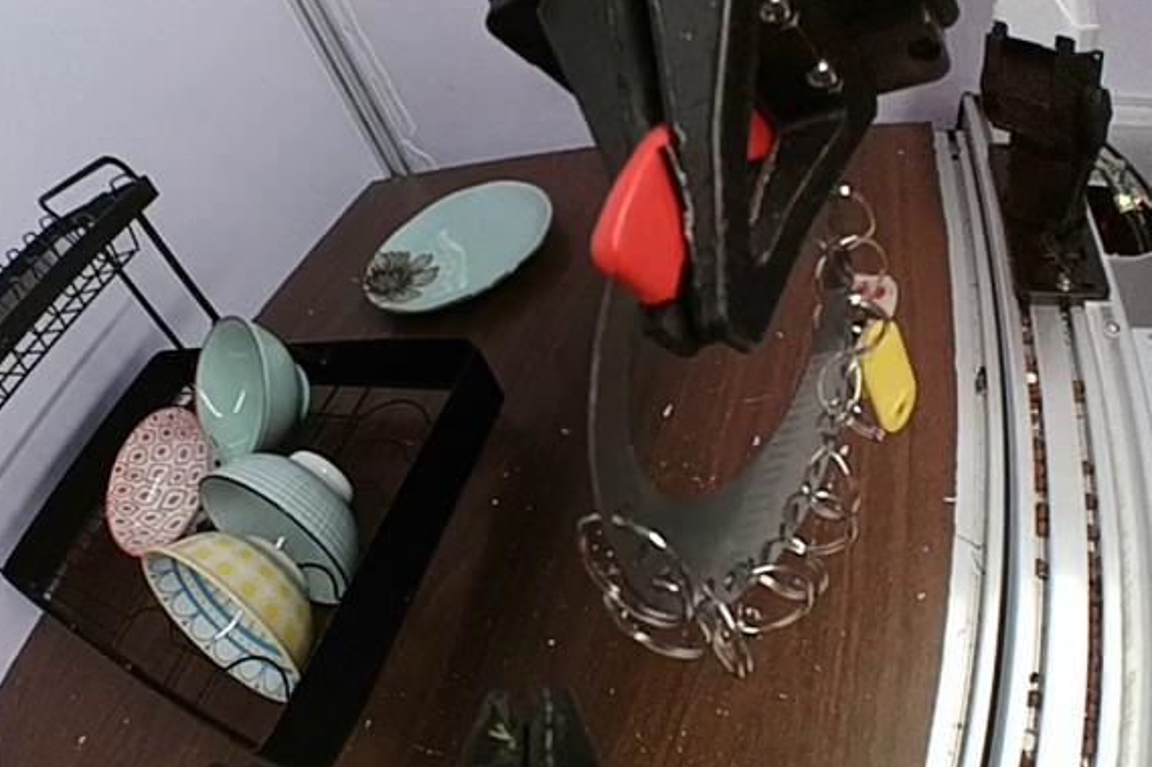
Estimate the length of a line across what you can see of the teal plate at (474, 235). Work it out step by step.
Real size ≈ 19.3 cm
Edge pixels: (368, 293), (549, 202)
Size in pixels = sqrt((549 - 368)^2 + (293 - 202)^2) = 203 px
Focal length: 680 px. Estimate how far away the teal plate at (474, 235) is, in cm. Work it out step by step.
Depth = focal length * real size / size in pixels = 680 * 19.3 / 203 = 64.7 cm
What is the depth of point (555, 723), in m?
0.080
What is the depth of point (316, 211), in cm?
82.8
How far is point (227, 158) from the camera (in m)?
0.710
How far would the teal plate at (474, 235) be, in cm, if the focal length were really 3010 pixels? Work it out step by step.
Depth = focal length * real size / size in pixels = 3010 * 19.3 / 203 = 286.2 cm
